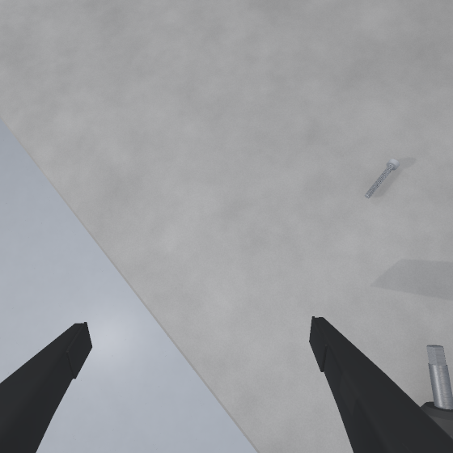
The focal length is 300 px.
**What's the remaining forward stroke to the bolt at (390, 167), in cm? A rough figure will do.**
It's 10 centimetres.

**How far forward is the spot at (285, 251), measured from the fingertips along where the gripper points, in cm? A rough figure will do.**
Close to 8 centimetres.

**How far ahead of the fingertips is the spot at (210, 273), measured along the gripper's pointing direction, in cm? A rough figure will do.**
The spot at (210, 273) is 8 centimetres ahead.

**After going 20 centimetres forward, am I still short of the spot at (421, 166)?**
No.

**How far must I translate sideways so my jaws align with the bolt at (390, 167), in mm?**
Estimate: 131 millimetres to the right.

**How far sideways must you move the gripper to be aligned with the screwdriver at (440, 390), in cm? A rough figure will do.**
Something like 13 centimetres to the right.

